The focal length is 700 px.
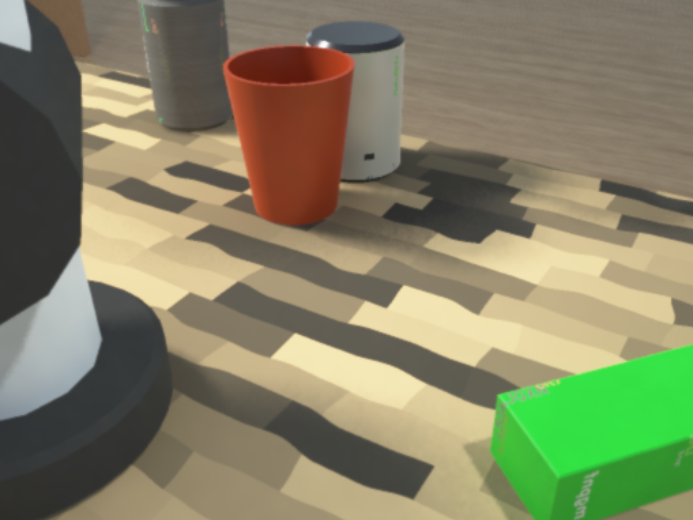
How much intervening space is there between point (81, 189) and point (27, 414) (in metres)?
0.117

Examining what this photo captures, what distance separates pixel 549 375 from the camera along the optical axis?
36.9cm

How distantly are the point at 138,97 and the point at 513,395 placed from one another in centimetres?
55.5

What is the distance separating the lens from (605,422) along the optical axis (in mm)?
291

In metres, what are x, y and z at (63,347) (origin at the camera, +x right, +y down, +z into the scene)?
(-0.121, 0.037, 0.303)

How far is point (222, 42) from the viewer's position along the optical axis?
2.028ft

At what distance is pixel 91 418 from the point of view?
29.8 cm

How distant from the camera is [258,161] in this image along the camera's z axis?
1.558ft

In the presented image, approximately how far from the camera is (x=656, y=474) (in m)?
0.290

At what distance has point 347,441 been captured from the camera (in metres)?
0.332

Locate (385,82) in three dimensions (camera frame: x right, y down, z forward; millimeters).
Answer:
(29, -131, 514)

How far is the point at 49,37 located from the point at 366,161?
0.287m

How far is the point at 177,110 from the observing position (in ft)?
2.061

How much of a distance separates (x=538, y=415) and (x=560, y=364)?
89mm

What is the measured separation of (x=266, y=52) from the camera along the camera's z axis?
499 mm

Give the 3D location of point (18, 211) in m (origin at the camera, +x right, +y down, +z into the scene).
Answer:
(-0.109, -0.016, 0.236)
